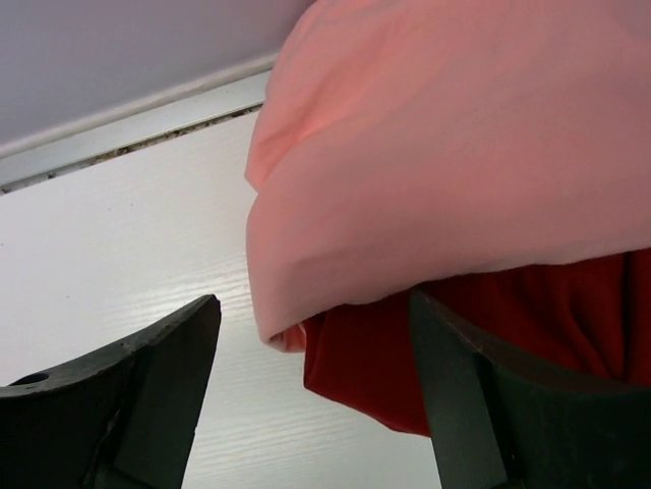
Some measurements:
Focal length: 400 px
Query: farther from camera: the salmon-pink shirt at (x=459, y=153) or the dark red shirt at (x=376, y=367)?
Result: The farther one is the dark red shirt.
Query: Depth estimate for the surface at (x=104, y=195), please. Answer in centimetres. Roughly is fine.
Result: That's 29 centimetres.
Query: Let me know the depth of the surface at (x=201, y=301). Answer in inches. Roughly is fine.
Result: That's 5 inches.
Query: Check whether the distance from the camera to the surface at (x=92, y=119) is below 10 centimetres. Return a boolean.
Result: false
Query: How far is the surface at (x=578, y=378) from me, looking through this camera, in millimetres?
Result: It's roughly 73 millimetres from the lens.
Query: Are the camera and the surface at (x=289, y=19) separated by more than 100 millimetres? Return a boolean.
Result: true
